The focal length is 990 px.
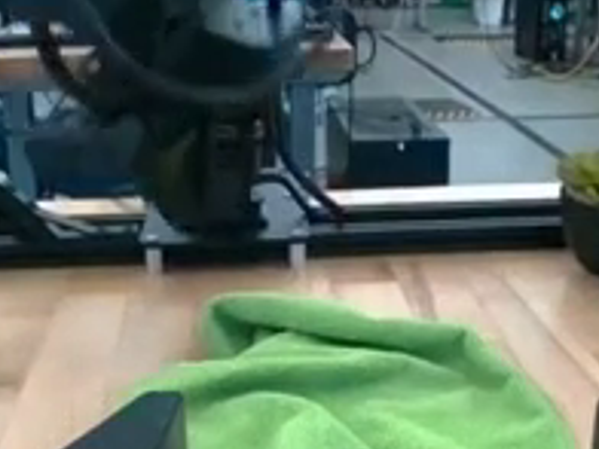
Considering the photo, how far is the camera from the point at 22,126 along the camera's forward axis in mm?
1810

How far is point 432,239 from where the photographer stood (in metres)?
0.777

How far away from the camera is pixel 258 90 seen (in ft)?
1.820

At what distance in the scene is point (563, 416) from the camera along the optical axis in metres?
0.515

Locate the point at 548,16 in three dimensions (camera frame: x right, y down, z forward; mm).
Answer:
(1151, -953, 4638)

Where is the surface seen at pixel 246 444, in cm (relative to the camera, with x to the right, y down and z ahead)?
(-2.6, 10.7, 47.6)

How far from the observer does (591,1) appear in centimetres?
463.6

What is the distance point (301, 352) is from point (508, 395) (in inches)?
4.67

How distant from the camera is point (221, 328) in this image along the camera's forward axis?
613mm

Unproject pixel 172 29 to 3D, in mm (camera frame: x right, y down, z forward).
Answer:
(-65, -99, 516)

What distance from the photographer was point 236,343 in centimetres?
60.7

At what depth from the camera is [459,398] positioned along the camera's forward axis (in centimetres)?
52.5

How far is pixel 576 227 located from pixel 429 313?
0.477ft

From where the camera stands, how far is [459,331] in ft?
1.877

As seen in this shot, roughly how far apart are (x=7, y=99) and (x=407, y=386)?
1.435 m
